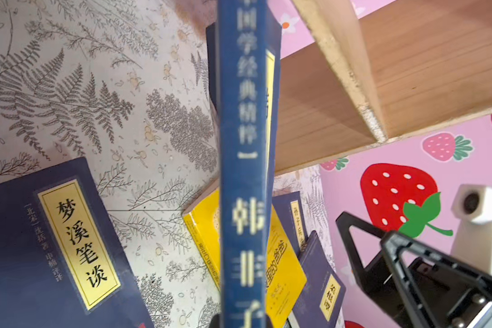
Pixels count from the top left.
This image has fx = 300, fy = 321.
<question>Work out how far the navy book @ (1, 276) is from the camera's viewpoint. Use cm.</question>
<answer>About 20.0cm.</answer>
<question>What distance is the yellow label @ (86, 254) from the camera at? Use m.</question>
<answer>About 0.245m.</answer>
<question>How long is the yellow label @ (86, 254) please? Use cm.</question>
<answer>About 9.2cm.</answer>
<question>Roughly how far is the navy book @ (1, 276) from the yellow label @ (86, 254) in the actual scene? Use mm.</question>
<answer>About 56mm.</answer>
